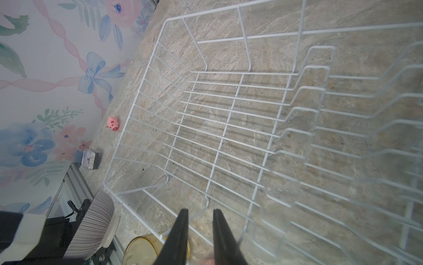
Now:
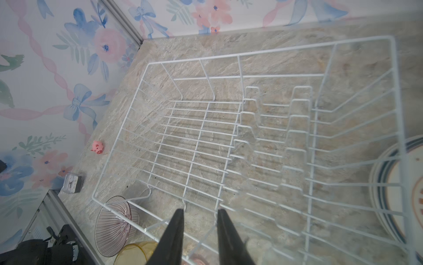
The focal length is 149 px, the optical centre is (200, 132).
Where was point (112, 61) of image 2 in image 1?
[126, 25]
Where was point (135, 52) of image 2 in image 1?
[151, 13]
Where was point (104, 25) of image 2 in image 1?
out of view
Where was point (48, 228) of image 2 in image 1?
[69, 203]
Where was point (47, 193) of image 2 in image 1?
[70, 166]
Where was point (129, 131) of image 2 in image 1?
[145, 108]
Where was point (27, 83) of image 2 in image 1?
[36, 50]
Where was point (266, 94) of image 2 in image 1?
[331, 62]
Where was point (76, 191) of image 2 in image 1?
[94, 168]
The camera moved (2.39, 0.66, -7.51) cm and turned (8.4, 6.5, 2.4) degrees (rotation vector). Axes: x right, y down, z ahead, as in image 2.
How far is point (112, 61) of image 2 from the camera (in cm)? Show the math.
Match in image 1: (126, 25)
Lens distortion: small, but non-square pixels can throw off triangulation
Estimated depth ≈ 68.1 cm
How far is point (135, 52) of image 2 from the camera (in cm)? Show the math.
Match in image 1: (151, 13)
Lens distortion: small, but non-square pixels can throw off triangulation
Estimated depth ≈ 75.7 cm
